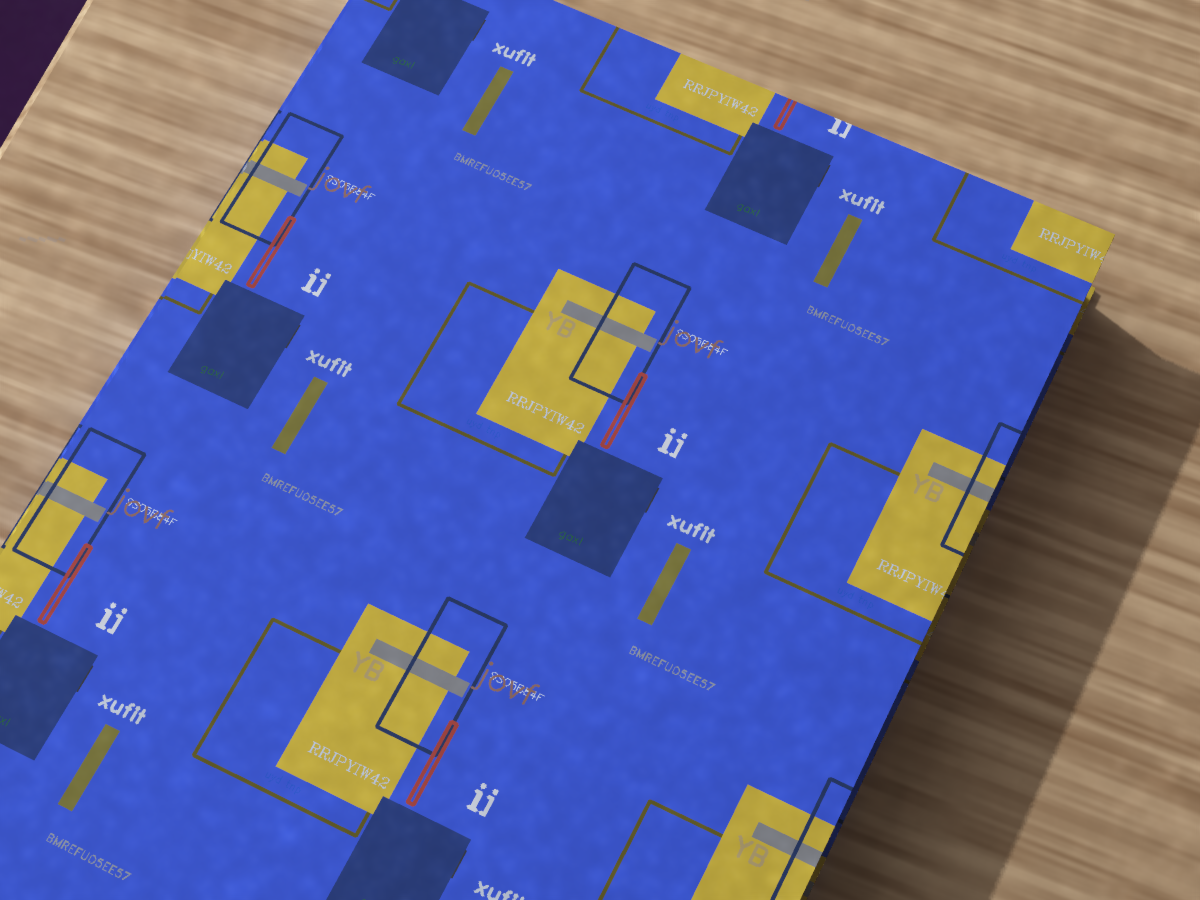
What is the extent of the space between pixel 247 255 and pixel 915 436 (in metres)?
0.106

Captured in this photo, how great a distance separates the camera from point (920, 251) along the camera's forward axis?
14.88 inches

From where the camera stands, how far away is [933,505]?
0.362 m

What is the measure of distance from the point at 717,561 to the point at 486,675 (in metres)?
0.037

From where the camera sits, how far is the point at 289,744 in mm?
349

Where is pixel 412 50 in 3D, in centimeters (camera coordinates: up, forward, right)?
(6.4, 39.4, -3.0)

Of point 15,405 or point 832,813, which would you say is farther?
point 15,405

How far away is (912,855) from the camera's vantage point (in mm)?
360

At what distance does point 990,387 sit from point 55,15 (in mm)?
1199

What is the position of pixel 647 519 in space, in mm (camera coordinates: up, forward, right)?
(-10, 361, 7)

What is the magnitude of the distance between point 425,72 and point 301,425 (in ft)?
0.208

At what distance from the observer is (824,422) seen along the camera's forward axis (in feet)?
1.204

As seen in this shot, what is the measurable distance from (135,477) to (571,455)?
0.212ft

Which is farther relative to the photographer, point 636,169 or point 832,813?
point 636,169

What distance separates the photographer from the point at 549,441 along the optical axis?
0.367 m

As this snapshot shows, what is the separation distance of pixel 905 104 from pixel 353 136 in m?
0.093

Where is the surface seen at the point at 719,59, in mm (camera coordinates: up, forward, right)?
(65, 414, 20)

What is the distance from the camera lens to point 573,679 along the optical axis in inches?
13.85

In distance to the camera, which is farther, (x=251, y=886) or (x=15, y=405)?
(x=15, y=405)

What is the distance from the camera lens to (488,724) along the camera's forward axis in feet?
1.147

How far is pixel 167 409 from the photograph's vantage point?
370mm
